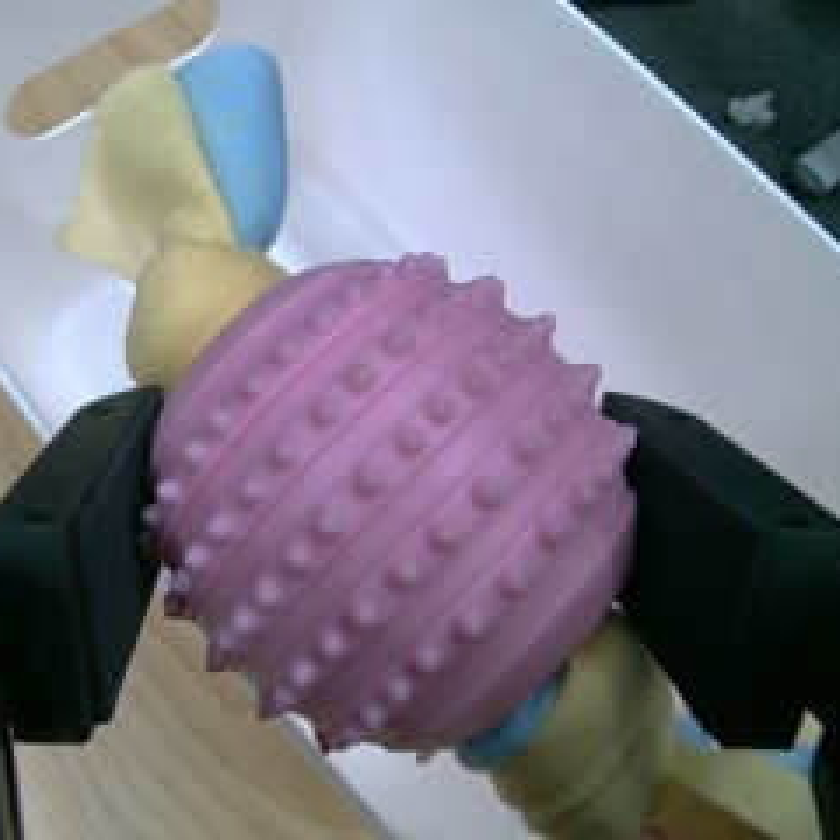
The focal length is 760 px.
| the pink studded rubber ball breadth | 50 mm. |
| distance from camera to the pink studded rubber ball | 74 mm. |
